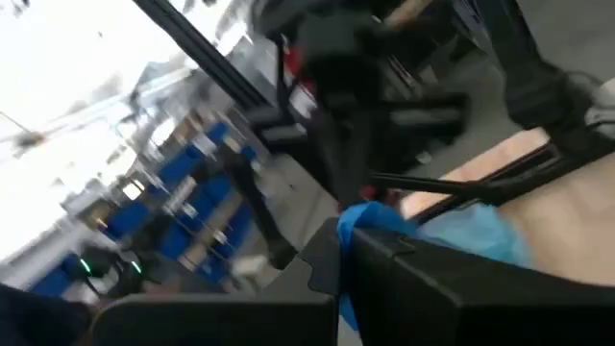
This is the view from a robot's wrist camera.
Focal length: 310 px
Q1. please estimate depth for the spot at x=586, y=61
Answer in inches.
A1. 75.4

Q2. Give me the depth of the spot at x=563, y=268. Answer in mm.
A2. 398

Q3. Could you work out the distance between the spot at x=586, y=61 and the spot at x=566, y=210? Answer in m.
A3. 2.132

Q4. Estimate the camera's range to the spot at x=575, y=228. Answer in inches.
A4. 16.7

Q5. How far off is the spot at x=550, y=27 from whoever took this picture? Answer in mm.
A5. 2556

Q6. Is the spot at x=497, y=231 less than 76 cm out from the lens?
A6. yes

